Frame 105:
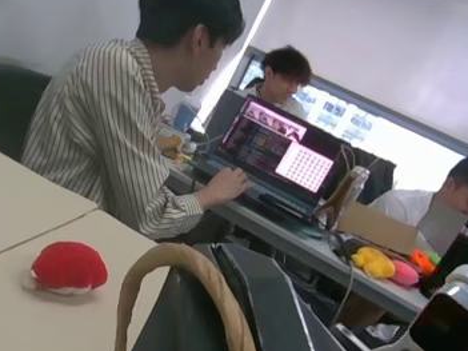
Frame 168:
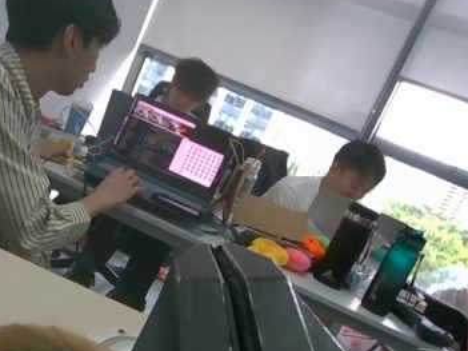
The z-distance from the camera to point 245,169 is 139.6cm.
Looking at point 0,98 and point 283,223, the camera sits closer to point 0,98.
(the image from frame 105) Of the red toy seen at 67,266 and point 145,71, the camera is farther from point 145,71.
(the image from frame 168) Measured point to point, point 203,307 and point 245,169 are 132.9cm apart.
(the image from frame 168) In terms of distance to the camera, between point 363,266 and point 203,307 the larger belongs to point 363,266.
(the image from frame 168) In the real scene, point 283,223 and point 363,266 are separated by 22.2cm, point to point.
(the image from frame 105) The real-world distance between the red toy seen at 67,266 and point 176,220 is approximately 65.4cm.
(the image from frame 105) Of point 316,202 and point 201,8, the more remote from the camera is point 316,202.
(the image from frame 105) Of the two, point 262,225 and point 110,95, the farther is point 262,225.
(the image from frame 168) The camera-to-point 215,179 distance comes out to 141.9cm.
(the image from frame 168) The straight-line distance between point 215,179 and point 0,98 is 67.2cm.
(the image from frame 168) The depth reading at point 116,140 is 141.5cm.
